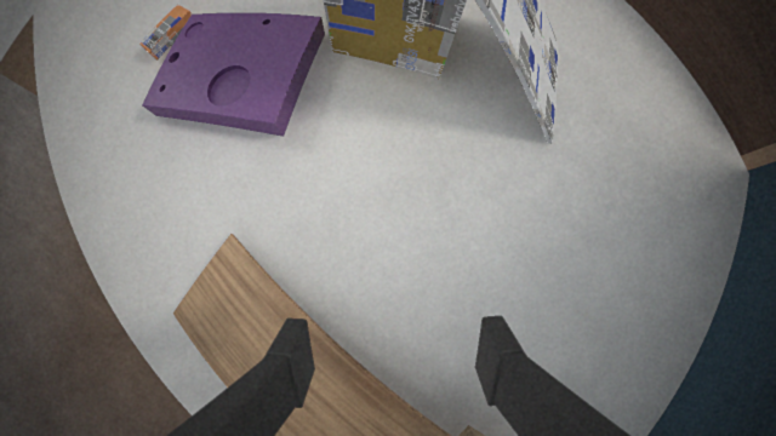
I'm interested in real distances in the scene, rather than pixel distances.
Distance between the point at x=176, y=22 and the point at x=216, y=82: 10.6 cm
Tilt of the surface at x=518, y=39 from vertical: 42 degrees
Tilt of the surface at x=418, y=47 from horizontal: 90 degrees
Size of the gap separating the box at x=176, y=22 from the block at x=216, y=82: 1.6 cm
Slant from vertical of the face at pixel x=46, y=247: 0 degrees
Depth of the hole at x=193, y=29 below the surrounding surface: 0.3 cm
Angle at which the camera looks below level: 82 degrees
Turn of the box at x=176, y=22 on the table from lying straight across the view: 52 degrees
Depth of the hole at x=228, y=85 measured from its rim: 0.5 cm
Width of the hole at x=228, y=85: 3.4 cm
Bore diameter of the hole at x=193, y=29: 1.8 cm
